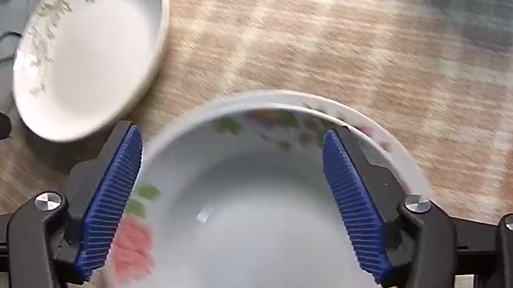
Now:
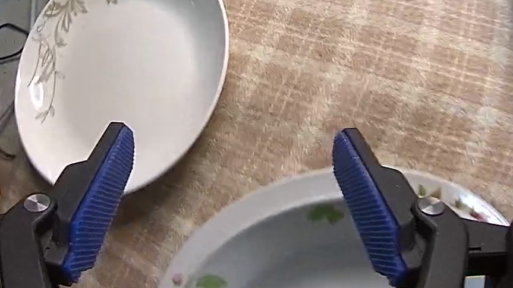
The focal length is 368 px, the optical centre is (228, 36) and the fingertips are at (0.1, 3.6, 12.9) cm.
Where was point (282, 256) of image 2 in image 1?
[209, 164]
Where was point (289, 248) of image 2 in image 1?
[214, 158]
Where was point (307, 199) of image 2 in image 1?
[214, 114]
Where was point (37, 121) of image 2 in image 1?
[32, 95]
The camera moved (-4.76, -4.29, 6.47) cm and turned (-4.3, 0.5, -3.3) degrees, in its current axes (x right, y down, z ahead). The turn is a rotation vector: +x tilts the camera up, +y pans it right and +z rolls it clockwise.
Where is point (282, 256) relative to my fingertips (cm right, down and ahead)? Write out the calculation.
In image 1: (209, 164)
Lens distortion: too large to triangulate
Depth ~ 14.4 cm
Right of the camera ~ 2.4 cm
Down from the camera ~ 10.0 cm
Offset = (right, down, depth) - fingertips = (2.4, 10.0, 14.4) - (0.1, 3.6, 12.9) = (2.3, 6.4, 1.5) cm
If I closed now, would that point be between the fingertips? no
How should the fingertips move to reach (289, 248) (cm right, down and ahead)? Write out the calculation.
In image 1: (214, 158)
Lens distortion: too large to triangulate
Depth ~ 14.4 cm
Right of the camera ~ 2.7 cm
Down from the camera ~ 9.6 cm
Offset = (right, down, depth) - fingertips = (2.7, 9.6, 14.4) - (0.1, 3.6, 12.9) = (2.6, 6.0, 1.5) cm
If I closed now, would that point be between the fingertips? no
